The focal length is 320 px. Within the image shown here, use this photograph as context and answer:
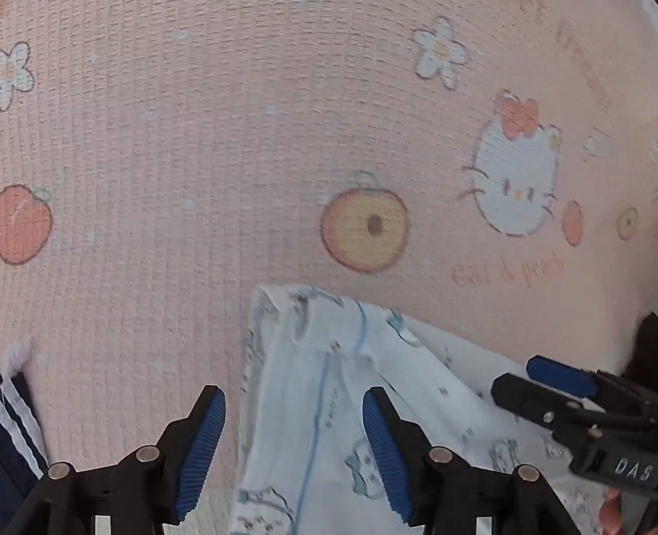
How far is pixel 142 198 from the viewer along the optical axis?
0.180 meters

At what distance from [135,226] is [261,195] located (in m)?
0.087

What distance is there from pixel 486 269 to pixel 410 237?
0.086m

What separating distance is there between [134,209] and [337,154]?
140 mm

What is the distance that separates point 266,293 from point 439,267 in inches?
5.29

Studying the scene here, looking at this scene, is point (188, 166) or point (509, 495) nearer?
point (509, 495)

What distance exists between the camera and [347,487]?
141 mm

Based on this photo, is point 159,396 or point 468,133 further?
point 468,133

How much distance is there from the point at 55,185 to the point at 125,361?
142 millimetres

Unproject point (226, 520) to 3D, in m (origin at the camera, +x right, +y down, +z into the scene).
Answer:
(-0.052, 0.135, 0.123)

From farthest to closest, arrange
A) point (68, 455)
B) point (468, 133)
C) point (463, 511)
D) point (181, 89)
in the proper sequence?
point (468, 133) > point (181, 89) > point (68, 455) > point (463, 511)

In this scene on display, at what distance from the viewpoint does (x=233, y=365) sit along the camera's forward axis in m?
0.167

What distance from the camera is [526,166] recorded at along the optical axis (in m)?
0.257

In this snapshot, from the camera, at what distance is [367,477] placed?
146 millimetres

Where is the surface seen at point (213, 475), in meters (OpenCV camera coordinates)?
(-0.060, 0.111, 0.135)

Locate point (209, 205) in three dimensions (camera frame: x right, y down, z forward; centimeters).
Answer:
(-7.5, -4.2, 19.0)

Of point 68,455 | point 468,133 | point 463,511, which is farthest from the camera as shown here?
point 468,133

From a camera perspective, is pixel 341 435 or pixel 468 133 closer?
pixel 341 435

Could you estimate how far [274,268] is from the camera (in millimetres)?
197

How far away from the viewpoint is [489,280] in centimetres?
25.2

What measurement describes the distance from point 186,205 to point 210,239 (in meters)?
0.028

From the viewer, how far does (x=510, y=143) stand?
238 millimetres

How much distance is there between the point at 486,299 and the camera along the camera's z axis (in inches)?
9.50
